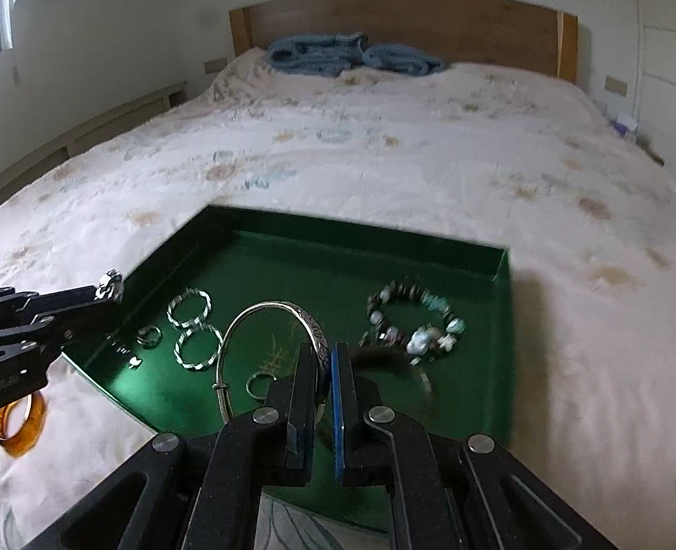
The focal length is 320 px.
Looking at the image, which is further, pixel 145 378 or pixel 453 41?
pixel 453 41

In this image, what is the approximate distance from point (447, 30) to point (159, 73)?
1.635 meters

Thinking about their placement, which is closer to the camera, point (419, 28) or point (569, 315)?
point (569, 315)

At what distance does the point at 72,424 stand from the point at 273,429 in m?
0.215

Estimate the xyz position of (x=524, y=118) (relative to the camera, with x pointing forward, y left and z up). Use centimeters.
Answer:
(71.3, -52.6, 43.0)

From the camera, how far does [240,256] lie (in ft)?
0.987

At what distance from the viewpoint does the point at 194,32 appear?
1.424 metres

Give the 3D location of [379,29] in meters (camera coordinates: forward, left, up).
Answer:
(1.238, -0.220, 1.196)

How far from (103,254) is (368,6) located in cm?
161.2

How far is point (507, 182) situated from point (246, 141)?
501mm

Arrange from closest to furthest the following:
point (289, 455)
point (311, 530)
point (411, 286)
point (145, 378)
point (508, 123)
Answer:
point (289, 455)
point (311, 530)
point (145, 378)
point (411, 286)
point (508, 123)

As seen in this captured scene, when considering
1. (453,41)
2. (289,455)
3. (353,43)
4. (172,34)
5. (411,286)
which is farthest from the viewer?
(172,34)

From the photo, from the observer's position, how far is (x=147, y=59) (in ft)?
4.330

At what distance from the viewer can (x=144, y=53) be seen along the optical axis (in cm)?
127.1

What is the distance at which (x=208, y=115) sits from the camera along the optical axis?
0.940 metres

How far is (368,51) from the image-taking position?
42.86 inches

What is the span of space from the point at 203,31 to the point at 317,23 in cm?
75.1

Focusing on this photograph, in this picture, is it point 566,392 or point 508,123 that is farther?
point 508,123

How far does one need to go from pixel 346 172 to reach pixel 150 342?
1.099ft

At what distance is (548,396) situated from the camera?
0.168 metres

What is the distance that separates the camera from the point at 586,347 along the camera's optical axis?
0.189m

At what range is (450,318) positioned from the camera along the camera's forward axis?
0.222 meters

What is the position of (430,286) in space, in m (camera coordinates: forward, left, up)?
(0.257, -0.076, -0.009)
